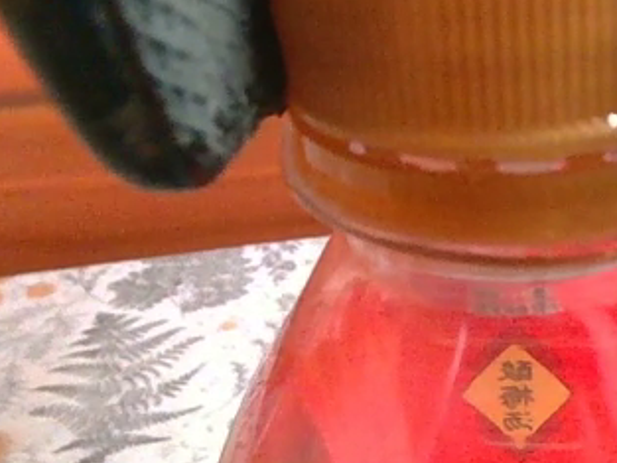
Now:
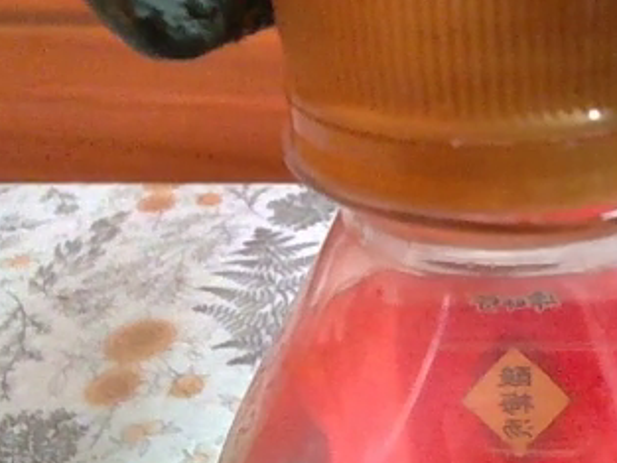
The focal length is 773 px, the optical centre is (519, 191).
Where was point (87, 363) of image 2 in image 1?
out of view
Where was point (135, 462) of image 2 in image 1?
out of view
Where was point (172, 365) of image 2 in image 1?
out of view
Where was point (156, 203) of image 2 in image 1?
out of view
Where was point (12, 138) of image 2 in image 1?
out of view
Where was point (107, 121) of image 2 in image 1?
out of view
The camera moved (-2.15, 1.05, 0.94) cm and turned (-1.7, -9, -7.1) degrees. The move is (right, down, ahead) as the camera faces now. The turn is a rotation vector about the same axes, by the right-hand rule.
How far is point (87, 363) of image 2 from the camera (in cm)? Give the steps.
In image 1: out of view, so can't triangulate
Depth ~ 43.4 cm
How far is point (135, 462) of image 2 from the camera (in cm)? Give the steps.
In image 1: out of view, so can't triangulate
Depth ~ 37.4 cm
